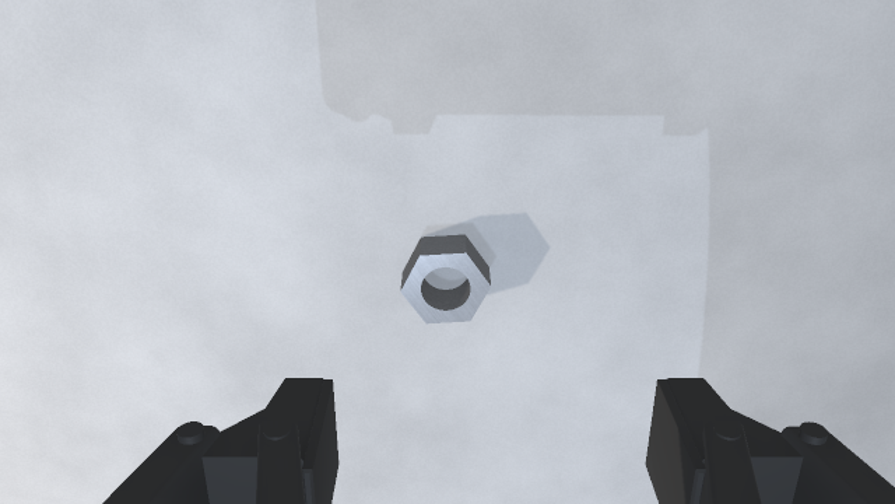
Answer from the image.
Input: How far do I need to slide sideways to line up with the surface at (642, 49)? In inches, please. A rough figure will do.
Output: It's 2in to the right.
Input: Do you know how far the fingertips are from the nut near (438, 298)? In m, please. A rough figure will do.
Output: I estimate 0.11m.
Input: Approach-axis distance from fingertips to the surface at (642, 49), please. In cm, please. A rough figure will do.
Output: That'd be 10cm.
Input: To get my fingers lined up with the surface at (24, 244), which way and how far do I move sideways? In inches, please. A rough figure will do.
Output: Estimate: 6in to the left.
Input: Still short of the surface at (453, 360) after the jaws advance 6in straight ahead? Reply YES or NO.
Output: NO.
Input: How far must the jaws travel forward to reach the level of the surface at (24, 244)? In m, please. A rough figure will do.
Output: About 0.11m, forward only.
